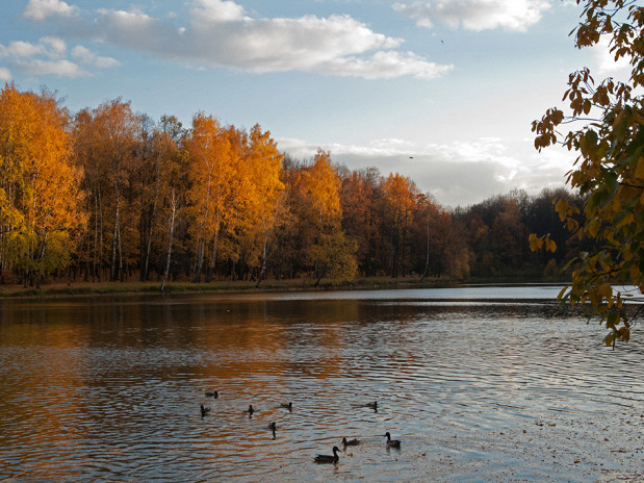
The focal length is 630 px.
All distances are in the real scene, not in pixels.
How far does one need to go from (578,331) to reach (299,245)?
160 feet

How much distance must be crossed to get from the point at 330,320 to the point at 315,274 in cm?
3978

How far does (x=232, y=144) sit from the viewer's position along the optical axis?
6637cm

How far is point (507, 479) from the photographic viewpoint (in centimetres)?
858

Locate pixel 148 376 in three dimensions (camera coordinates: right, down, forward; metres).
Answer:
(-4.59, 3.56, 16.71)

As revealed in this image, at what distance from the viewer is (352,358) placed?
1957 cm

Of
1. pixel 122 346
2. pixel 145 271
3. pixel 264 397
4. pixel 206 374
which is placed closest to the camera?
pixel 264 397

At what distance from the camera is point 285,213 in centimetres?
6449

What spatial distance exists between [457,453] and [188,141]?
2219 inches

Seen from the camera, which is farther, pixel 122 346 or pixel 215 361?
pixel 122 346

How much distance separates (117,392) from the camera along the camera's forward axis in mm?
14701

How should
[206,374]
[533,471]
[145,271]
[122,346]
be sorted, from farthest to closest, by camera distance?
[145,271]
[122,346]
[206,374]
[533,471]

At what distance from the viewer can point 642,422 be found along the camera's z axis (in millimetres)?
11366

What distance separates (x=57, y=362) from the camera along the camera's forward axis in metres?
19.1

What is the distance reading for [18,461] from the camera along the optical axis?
9.70 metres

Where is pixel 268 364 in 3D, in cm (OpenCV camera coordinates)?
(-155, 360, 1843)

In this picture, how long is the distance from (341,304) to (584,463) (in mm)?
35613

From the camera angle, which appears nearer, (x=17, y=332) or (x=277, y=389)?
(x=277, y=389)

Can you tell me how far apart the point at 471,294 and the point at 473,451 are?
50824 mm

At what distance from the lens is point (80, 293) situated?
51.0 metres

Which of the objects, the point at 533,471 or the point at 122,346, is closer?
the point at 533,471

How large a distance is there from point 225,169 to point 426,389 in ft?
157

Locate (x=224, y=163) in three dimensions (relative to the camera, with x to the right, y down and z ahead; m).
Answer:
(-9.31, -7.38, 60.21)
